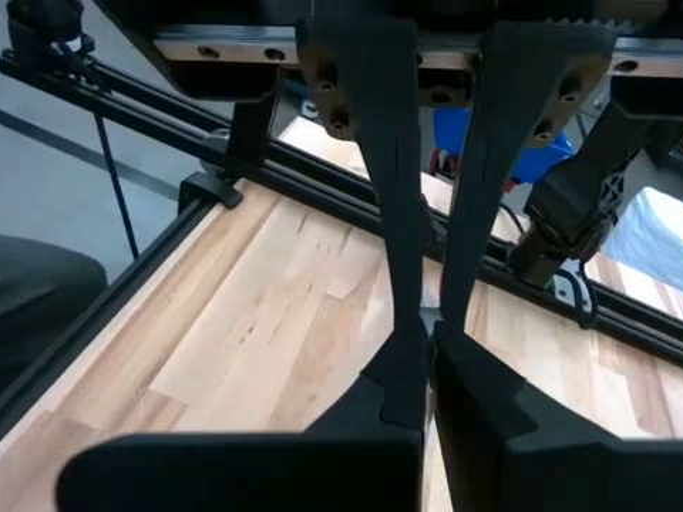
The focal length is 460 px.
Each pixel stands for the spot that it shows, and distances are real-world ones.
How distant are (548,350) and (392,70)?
18.09 inches

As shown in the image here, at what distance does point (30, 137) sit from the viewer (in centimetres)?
172.6

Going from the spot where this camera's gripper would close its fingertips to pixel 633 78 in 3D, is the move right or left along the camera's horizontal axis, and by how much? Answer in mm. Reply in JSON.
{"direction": "right", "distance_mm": 75}

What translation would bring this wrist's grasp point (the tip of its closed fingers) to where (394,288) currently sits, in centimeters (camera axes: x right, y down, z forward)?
(-0.8, -1.1, 0.7)

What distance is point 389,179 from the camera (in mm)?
115

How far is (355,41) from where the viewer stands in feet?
0.365

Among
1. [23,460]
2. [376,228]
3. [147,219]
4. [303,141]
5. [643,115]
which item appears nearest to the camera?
[643,115]

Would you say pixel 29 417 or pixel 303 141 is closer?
pixel 29 417

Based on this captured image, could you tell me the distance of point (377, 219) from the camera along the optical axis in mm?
534

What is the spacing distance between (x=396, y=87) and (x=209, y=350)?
1.014 ft

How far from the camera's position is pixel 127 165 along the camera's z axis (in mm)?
1782

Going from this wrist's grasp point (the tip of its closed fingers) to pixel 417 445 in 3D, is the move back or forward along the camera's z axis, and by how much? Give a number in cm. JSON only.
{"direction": "back", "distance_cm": 7.3}

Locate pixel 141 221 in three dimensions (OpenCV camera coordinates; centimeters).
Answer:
(-66.3, -11.6, 160.7)

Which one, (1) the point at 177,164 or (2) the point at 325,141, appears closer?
(2) the point at 325,141

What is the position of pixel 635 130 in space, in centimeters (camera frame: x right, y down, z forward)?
(26.5, -11.4, 38.8)

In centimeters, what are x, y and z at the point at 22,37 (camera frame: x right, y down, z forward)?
(-33.0, -22.7, 51.1)

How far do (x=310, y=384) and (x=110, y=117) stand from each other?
0.394 metres

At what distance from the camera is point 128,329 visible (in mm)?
368

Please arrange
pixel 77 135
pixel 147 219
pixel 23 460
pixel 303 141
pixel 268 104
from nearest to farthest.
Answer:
pixel 23 460
pixel 268 104
pixel 303 141
pixel 147 219
pixel 77 135

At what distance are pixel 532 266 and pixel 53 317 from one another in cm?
60.3

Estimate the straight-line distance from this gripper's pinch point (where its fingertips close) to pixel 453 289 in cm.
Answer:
1.4

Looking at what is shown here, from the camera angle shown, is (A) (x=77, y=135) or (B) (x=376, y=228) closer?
(B) (x=376, y=228)

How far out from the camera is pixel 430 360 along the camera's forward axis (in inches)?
3.41

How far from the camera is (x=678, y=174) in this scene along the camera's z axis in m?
3.597

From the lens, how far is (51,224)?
1.487m

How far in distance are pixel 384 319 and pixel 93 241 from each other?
1307mm

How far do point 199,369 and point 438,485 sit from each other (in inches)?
8.05
